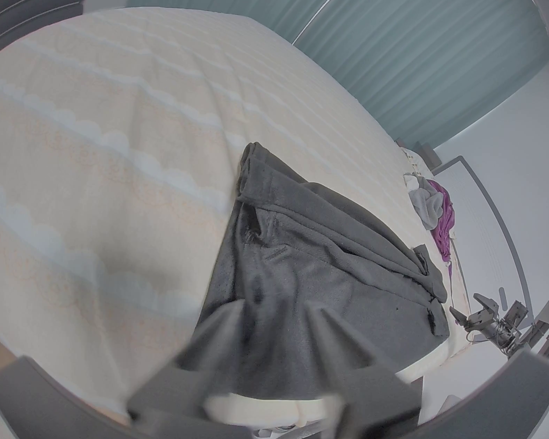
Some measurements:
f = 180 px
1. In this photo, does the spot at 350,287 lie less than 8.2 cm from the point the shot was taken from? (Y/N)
N
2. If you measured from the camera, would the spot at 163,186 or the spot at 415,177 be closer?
spot at 163,186
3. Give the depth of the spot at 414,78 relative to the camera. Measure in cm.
102.8
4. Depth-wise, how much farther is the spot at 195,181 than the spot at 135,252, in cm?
4.0
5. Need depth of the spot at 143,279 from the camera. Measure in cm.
8.4
